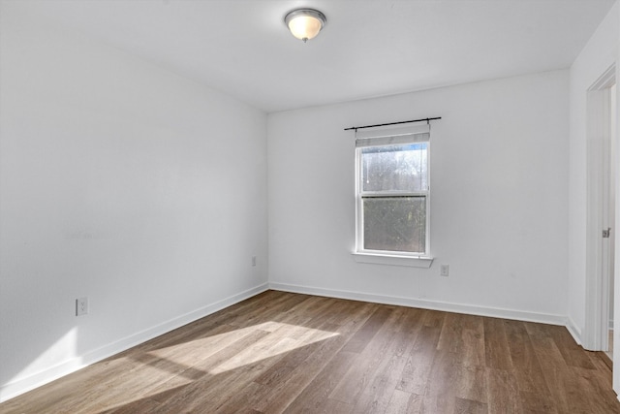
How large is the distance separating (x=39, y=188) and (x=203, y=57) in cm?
167

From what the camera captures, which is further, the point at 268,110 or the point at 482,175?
the point at 268,110

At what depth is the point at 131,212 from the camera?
114 inches

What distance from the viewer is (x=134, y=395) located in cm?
213

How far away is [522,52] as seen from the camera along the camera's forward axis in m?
2.90

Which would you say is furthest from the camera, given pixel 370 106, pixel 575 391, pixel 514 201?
pixel 370 106

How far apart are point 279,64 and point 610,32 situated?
98.5 inches

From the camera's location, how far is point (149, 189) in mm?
3051

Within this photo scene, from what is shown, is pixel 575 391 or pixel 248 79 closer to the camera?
pixel 575 391

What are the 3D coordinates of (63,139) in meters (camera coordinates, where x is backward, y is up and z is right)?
(-2.42, 0.50, -1.80)

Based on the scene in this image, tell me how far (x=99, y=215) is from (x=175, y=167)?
2.91 feet

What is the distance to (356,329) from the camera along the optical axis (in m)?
3.23

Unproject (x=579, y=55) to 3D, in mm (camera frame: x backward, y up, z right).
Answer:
(-2916, 1331, 2377)

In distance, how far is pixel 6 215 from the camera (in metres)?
2.12

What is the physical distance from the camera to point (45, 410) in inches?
77.9

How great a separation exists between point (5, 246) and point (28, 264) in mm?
182

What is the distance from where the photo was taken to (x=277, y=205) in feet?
15.5

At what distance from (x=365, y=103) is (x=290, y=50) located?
1.56 meters

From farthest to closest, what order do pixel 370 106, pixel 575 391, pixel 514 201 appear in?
pixel 370 106, pixel 514 201, pixel 575 391

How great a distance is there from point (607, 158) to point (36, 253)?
4.31m

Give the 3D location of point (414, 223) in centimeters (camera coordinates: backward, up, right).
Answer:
(-394, -20, 124)

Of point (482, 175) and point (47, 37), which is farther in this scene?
point (482, 175)

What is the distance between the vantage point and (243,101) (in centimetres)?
423
